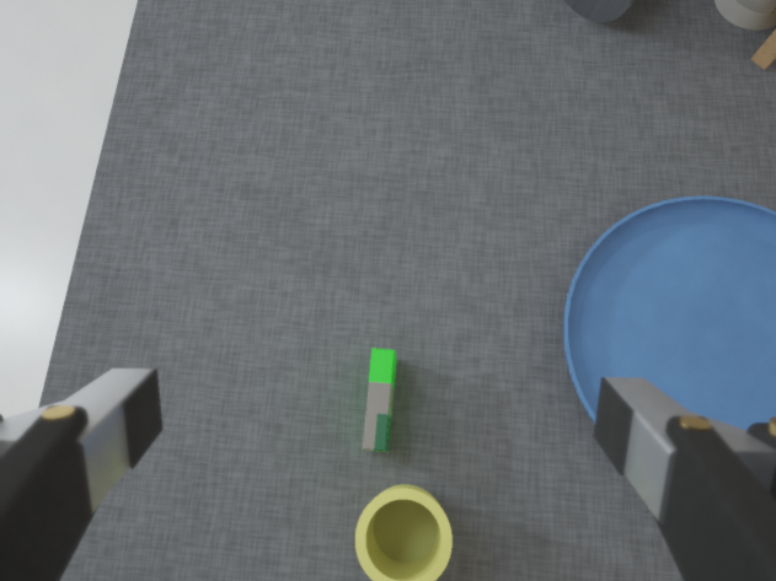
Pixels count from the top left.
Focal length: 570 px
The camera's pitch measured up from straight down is 17°.
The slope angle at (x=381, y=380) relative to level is 0°.
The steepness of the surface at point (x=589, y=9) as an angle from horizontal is 90°.
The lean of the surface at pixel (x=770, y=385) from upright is 90°.
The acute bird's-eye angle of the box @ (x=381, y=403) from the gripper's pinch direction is 86°.
